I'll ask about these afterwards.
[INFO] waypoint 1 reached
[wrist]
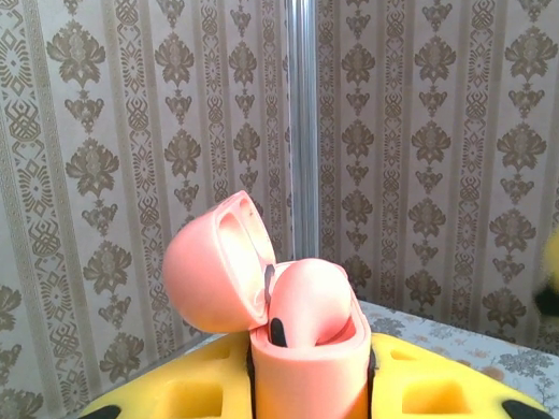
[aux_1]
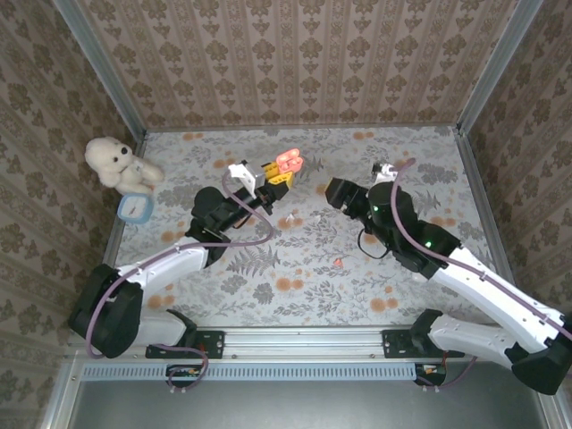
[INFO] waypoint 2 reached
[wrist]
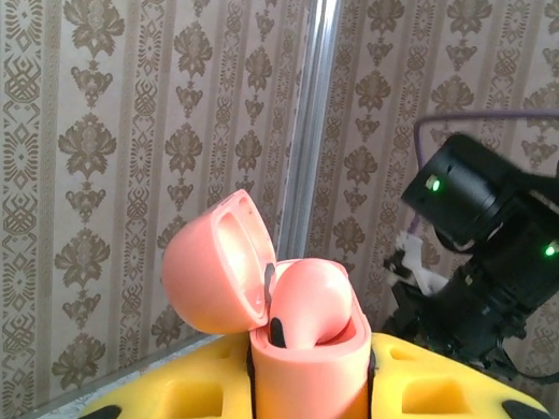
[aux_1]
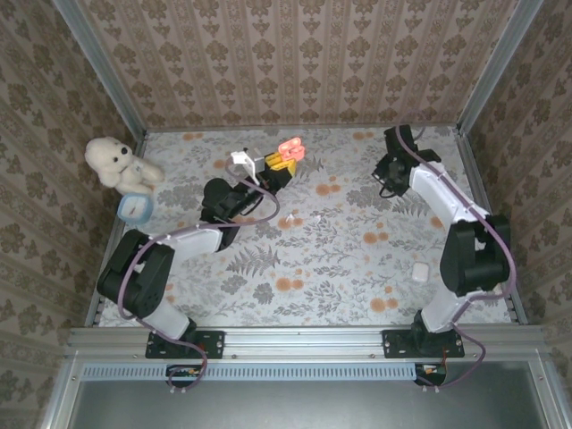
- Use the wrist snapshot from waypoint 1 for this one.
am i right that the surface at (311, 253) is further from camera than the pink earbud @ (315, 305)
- yes
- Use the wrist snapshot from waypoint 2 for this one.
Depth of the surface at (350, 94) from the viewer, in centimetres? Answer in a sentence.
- The camera is separated from the surface at (350, 94) by 76.6 centimetres.
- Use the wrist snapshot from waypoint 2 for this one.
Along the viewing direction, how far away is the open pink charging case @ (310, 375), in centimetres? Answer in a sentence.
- Relative to the camera, the open pink charging case @ (310, 375) sits at a depth of 6.4 centimetres.
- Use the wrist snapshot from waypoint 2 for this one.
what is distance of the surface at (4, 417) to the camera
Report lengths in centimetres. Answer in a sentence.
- The z-distance from the camera to the surface at (4, 417) is 48.0 centimetres.
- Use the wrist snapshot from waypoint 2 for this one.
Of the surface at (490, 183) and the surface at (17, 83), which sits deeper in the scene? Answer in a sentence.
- In terms of distance to the camera, between the surface at (490, 183) and the surface at (17, 83) the larger belongs to the surface at (17, 83).
